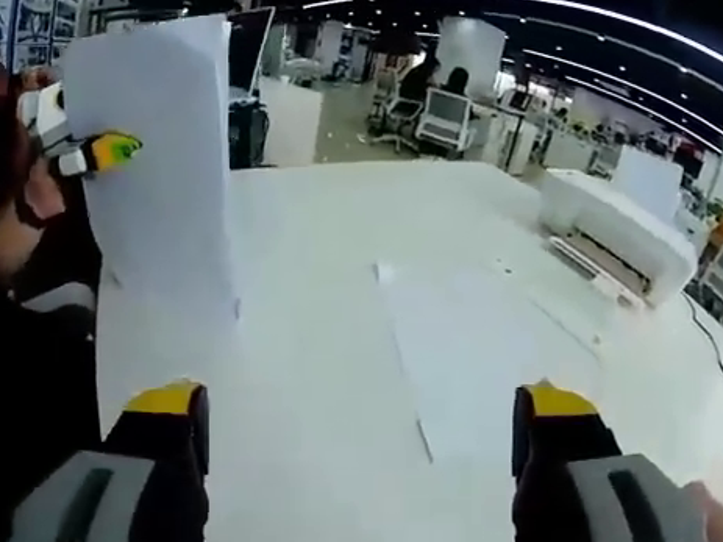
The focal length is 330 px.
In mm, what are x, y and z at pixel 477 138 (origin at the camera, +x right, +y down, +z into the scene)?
(1293, -1454, 3277)

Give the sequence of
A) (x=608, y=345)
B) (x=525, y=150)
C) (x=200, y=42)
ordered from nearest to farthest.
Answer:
(x=200, y=42) → (x=608, y=345) → (x=525, y=150)

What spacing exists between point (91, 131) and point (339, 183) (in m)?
0.544

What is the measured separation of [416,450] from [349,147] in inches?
149.89

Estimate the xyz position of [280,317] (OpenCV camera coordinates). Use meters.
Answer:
(-0.091, 0.054, 0.360)

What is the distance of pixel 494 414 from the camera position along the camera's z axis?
29.6 centimetres

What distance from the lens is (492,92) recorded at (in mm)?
5218

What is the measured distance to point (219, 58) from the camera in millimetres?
162

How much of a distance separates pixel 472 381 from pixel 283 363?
0.652 feet

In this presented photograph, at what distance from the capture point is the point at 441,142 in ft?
10.076

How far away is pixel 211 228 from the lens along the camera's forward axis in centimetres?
25.4

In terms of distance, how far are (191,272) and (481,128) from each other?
361.6 cm

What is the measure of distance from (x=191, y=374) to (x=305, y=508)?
0.534 ft

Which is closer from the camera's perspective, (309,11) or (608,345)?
(608,345)

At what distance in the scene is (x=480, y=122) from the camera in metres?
3.176

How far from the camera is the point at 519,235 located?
25.95 inches

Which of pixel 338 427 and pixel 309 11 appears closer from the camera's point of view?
pixel 338 427

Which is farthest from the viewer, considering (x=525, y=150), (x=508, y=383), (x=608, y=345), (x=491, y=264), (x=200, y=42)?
(x=525, y=150)

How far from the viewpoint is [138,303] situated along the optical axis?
0.323 m

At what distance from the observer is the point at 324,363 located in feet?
1.056

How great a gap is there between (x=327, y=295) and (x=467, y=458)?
249mm

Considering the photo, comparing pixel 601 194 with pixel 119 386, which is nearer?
pixel 119 386

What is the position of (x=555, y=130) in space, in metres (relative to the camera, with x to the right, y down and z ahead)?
(3.356, -2.342, 4.561)
